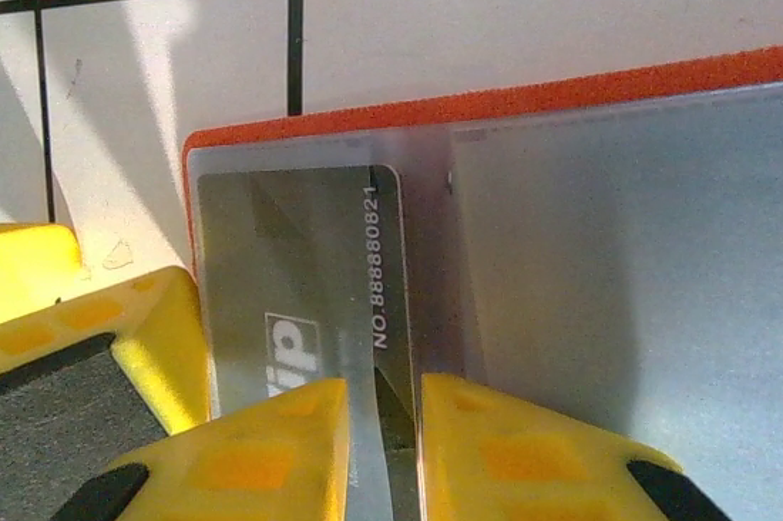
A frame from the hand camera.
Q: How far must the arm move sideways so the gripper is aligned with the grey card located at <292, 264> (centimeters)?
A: The left-right offset of the grey card located at <292, 264> with respect to the end effector is 1.7 cm to the left.
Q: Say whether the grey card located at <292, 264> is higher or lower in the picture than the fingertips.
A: The grey card located at <292, 264> is higher in the picture.
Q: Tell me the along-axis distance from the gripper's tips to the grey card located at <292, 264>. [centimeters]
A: Along the gripper's pointing direction, the grey card located at <292, 264> lies ahead of the fingertips by 2.3 cm.
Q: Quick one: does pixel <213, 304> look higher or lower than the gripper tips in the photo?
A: In the photo, pixel <213, 304> appears higher than the gripper tips.
